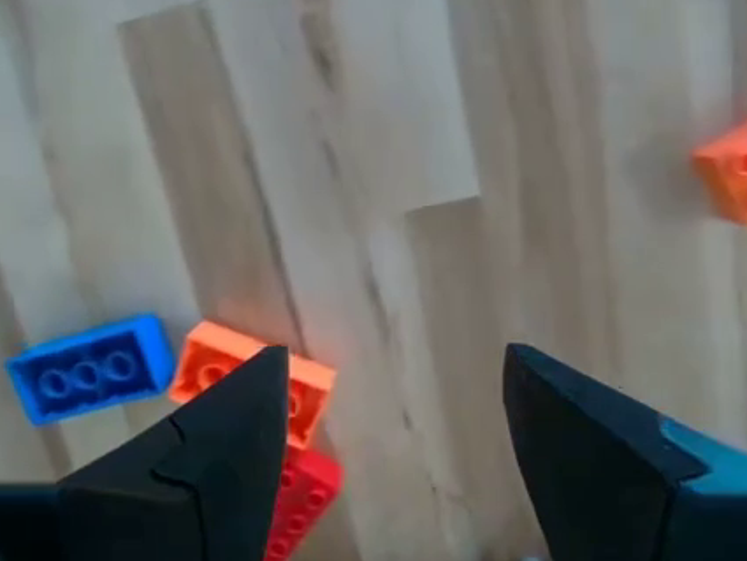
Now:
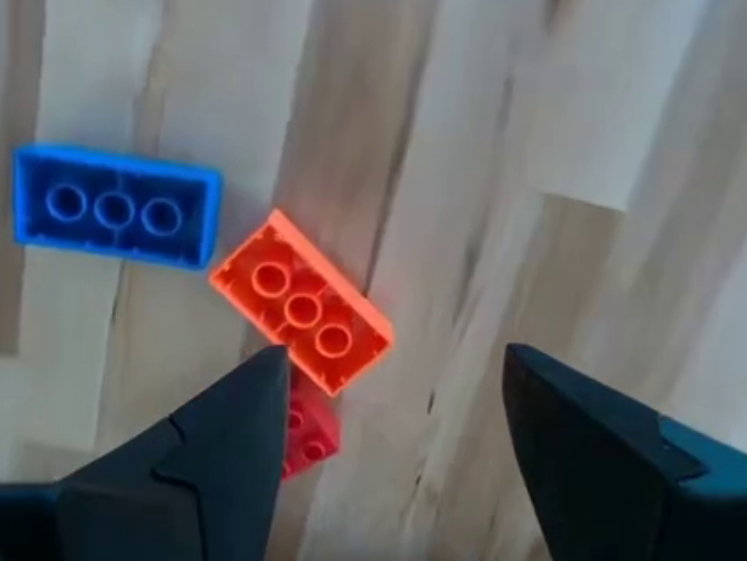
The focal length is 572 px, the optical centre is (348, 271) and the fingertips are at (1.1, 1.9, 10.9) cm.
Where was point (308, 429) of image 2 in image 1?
[303, 482]
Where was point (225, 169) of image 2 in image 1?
[158, 308]
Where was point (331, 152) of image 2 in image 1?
[224, 259]
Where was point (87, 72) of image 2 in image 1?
[37, 286]
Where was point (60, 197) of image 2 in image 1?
[52, 382]
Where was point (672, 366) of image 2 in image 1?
[606, 302]
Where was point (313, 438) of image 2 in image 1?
[312, 488]
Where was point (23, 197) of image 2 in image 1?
[28, 392]
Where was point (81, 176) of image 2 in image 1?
[57, 361]
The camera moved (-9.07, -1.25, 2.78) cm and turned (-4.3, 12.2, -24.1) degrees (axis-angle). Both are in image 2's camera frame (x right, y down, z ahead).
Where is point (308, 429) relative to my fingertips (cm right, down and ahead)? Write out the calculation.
In image 1: (303, 482)
Lens distortion: small
Without the rotation = (303, 482) rotated by (4.3, -12.2, 24.1) degrees = (105, 382)
Shift in x = 105 - 308 = -203 px
Pixels from centre = 105 - 348 = -243 px
Depth = (focal length · move right - pixels from centre · move ahead) / shift = (572 · (-9.07) - (-243) · 2.78) / (-203) = (-5188.04 - (-675.54)) / (-203) = -4512.5 / (-203) = 22.2 cm
Right of the camera = (x - centre x) · depth / focal length = (308 - 348) · 22.2 / 572 = -1.6 cm
Down from the camera = (y - centre y) · depth / focal length = (429 - 271) · 22.2 / 572 = 6.1 cm
From the fingertips = (right, down, depth) - fingertips = (-1.6, 6.1, 22.2) - (1.1, 1.9, 10.9) = (-2.7, 4.2, 11.3) cm
Between the fingers? no
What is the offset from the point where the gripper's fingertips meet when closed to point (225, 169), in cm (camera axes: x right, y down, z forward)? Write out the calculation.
In image 1: (158, 308)
Lens distortion: small
Without the rotation = (158, 308) rotated by (4.3, -12.2, 24.1) degrees = (24, 151)
Shift in x = 24 - 225 = -201 px
Pixels from centre = 24 - 348 = -324 px
Depth = (focal length · move right - pixels from centre · move ahead) / shift = (572 · (-9.07) - (-324) · 2.78) / (-201) = (-5188.04 - (-900.72)) / (-201) = -4287.32 / (-201) = 21.3 cm
Right of the camera = (x - centre x) · depth / focal length = (225 - 348) · 21.3 / 572 = -4.6 cm
Down from the camera = (y - centre y) · depth / focal length = (169 - 271) · 21.3 / 572 = -3.8 cm
From the fingertips = (right, down, depth) - fingertips = (-4.6, -3.8, 21.3) - (1.1, 1.9, 10.9) = (-5.7, -5.7, 10.4) cm
Between the fingers? no
